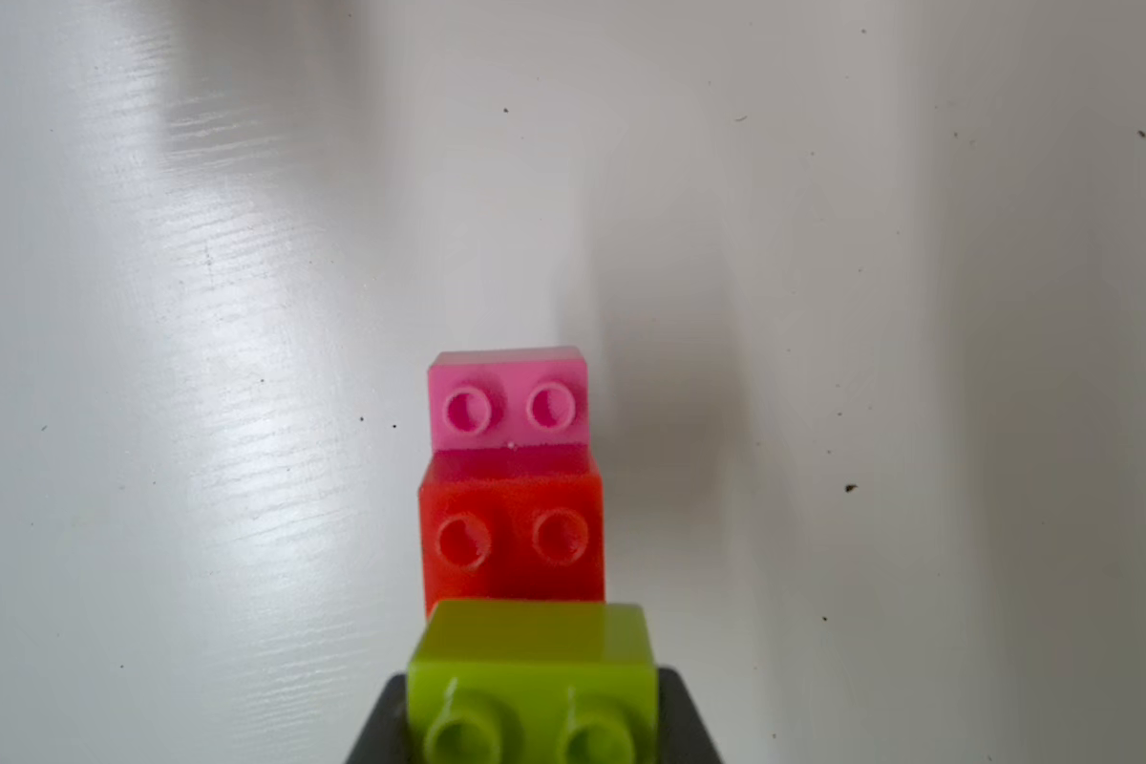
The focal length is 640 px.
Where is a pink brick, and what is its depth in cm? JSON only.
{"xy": [510, 397], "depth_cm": 11.1}
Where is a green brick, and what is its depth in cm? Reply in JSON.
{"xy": [529, 680], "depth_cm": 7.7}
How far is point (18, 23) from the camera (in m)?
0.202
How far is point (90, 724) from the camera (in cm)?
23.6
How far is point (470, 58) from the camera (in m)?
0.208
